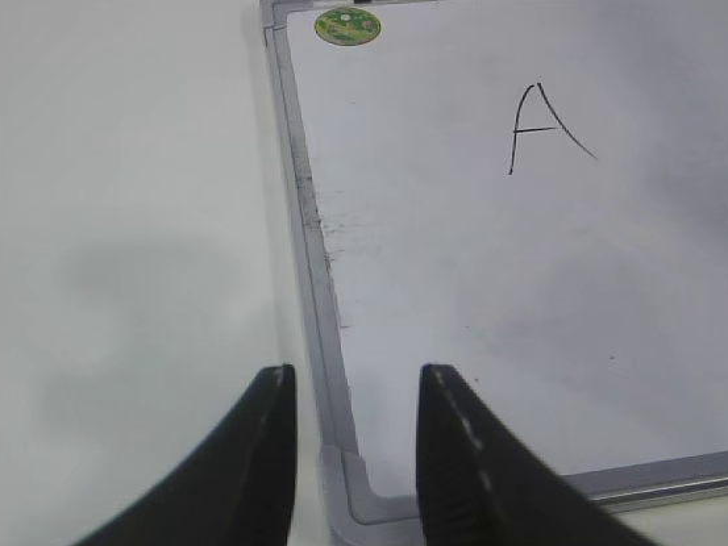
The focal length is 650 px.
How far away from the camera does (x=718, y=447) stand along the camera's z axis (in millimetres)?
330

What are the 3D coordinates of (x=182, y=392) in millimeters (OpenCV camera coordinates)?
(-95, 63, 341)

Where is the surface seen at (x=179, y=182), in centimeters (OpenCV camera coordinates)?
(-12.4, -6.1, 43.0)

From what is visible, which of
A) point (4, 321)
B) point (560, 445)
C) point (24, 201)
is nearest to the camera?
point (560, 445)

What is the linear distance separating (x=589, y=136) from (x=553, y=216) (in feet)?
0.279

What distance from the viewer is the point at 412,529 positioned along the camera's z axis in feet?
0.977

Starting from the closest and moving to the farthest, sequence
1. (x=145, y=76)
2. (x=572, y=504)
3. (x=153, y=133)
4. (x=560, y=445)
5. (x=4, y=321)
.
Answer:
(x=572, y=504)
(x=560, y=445)
(x=4, y=321)
(x=153, y=133)
(x=145, y=76)

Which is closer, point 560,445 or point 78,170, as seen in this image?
point 560,445

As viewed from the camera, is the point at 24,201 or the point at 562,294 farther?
the point at 24,201

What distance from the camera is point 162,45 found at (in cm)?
51.7

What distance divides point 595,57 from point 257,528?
0.518 m

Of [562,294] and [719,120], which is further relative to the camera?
[719,120]

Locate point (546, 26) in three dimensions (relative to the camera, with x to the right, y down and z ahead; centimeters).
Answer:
(15.2, -20.5, 53.7)

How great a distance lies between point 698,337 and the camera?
367 millimetres

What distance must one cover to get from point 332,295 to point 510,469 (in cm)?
29.0

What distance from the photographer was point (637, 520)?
0.315 metres

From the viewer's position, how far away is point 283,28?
525 mm

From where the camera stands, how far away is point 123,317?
1.203 ft

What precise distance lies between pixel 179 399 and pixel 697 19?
516mm

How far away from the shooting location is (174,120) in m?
0.465

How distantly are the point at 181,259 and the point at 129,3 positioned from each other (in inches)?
11.44

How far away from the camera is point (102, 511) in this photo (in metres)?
0.306

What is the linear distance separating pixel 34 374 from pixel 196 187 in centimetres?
15.2
